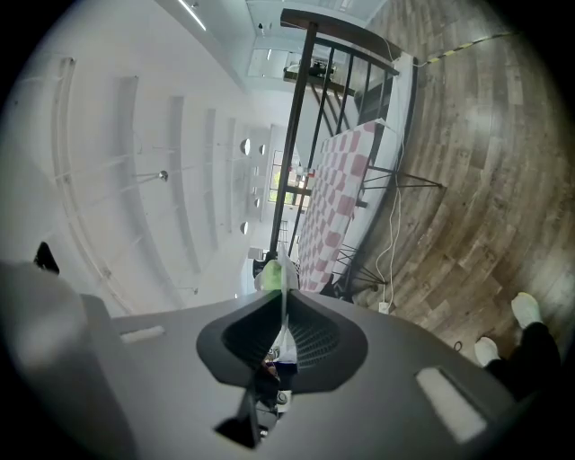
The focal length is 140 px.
Question: Figure out whether the spot at pixel (287, 153) or the plate at (283, 301) is nearer the camera.
Answer: the plate at (283, 301)

Question: Any idea how far the spot at pixel (267, 162) is from the plate at (283, 301)? (Unit: meters)
Answer: 6.71 m

Question: Now find how far the spot at pixel (287, 153) is from the spot at pixel (283, 102). (Unit: meters)
Answer: 3.53 m

Question: the camera and the spot at pixel (283, 102) less than 2 m apart?
Answer: no

Question: Which of the spot at pixel (267, 162) and the spot at pixel (261, 225) is at the front, depth-wise?
Answer: the spot at pixel (267, 162)

Question: Find the distance between the spot at pixel (324, 144) and the spot at pixel (261, 225). (Unit: meters)
Answer: 6.87 m

